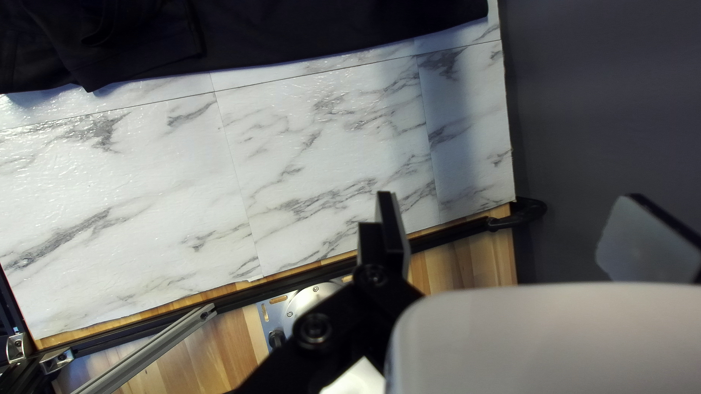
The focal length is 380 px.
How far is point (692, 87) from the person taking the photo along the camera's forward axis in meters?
0.443

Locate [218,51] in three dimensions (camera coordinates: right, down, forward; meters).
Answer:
(-0.158, -0.195, 0.506)

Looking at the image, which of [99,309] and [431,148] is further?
[431,148]

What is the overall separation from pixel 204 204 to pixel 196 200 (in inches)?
0.44

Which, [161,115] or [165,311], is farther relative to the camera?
[165,311]

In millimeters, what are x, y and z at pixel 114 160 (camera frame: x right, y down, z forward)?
(-292, -50, 499)

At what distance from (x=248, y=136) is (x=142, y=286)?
0.838ft

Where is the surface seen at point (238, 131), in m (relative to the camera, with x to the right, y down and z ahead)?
(-0.141, -0.095, 0.537)

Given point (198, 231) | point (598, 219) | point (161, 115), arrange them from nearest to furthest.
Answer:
point (161, 115) < point (198, 231) < point (598, 219)

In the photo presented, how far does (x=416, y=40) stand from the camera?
0.586 meters

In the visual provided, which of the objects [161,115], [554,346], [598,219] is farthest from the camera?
[598,219]

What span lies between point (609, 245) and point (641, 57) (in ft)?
1.563

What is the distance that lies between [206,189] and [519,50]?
1.778 ft

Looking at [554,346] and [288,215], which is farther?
[288,215]

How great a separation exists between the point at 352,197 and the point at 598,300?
1.727 feet

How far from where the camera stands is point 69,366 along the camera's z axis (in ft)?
1.741

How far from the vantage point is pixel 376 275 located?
0.348 ft

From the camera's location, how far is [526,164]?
2.253ft

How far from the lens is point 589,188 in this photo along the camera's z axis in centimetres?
59.7

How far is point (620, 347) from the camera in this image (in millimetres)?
67

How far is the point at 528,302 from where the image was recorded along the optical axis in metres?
0.076

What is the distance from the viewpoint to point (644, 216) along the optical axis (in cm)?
12.9

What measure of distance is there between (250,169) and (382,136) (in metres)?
0.208
